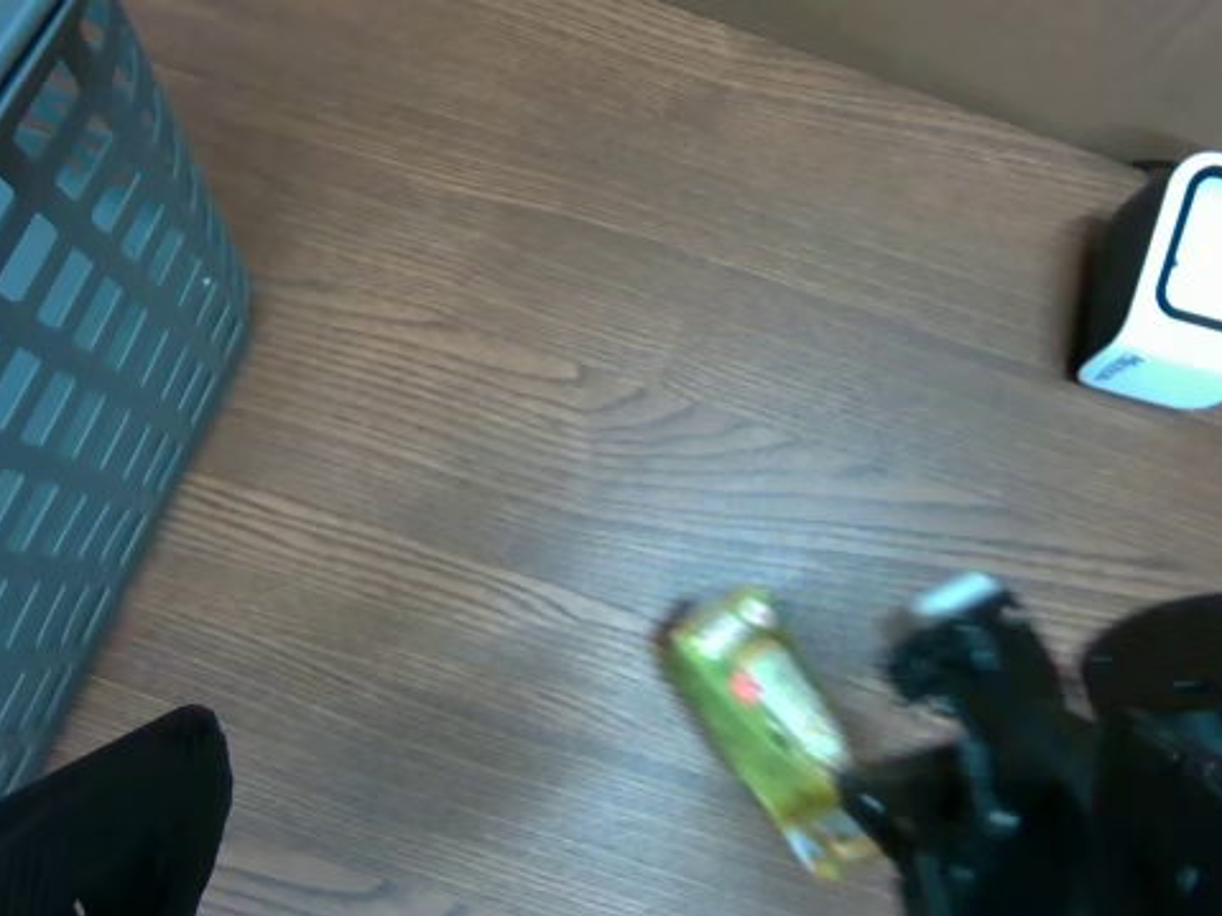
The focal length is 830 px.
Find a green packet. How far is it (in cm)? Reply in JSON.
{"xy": [736, 672], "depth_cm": 40.3}
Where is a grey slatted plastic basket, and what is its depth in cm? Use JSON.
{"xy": [39, 315], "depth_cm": 25.6}
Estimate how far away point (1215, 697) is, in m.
0.194
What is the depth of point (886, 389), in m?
0.492
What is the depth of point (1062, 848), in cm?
25.4
